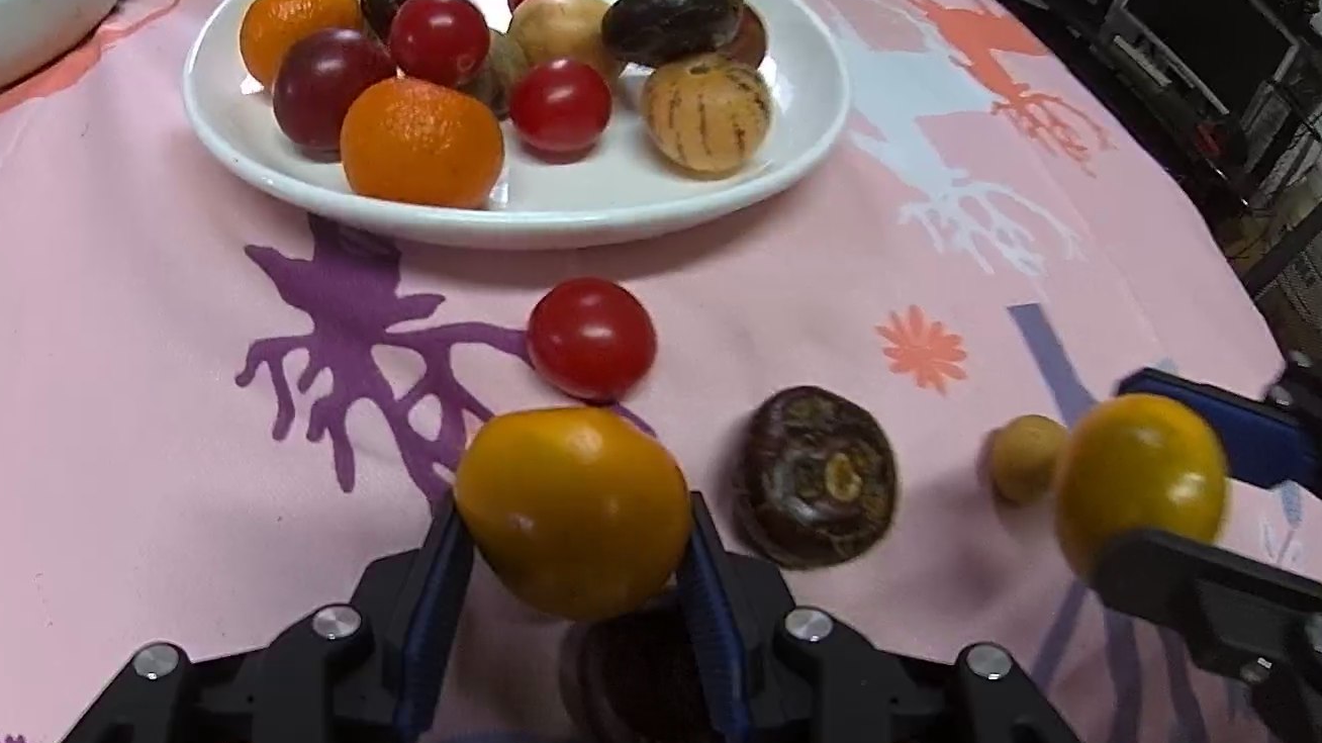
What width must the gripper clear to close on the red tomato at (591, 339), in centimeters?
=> approx. 3 cm
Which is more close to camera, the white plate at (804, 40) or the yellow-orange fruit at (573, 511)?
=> the yellow-orange fruit
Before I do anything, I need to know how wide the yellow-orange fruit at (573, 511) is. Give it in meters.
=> approx. 0.04 m
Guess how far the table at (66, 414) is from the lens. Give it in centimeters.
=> approx. 13 cm
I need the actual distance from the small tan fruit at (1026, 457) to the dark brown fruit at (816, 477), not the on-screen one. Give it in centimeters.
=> approx. 8 cm
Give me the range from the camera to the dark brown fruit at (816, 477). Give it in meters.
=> approx. 0.13 m
